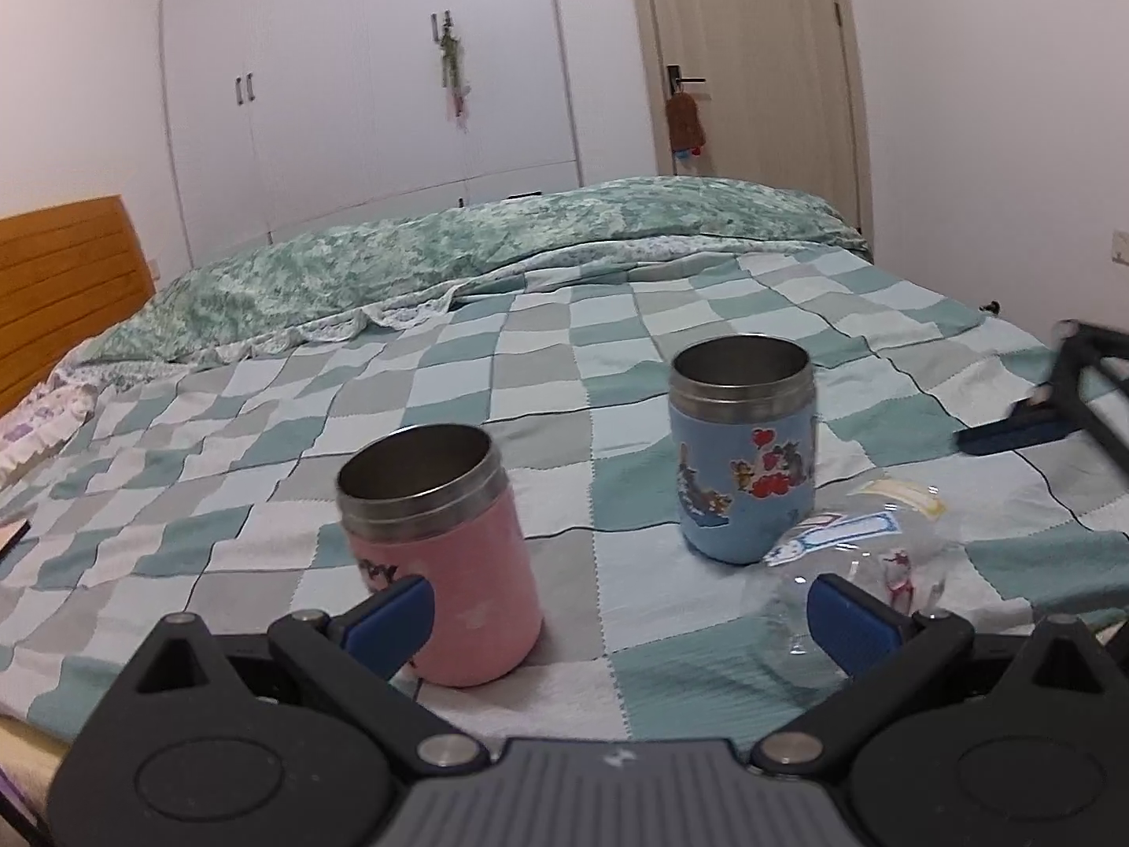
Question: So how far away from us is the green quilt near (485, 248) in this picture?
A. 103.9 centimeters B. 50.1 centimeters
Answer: A

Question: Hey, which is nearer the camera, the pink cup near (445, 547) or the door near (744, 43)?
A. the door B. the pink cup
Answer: B

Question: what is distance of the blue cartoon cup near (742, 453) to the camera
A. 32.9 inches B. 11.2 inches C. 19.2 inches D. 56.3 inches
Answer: B

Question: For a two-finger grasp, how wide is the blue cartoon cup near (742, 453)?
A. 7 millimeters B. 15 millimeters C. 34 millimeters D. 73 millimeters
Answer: D

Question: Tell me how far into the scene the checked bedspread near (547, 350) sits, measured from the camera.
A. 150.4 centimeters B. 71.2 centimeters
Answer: B

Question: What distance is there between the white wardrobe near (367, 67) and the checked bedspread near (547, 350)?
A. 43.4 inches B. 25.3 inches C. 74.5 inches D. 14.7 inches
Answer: C

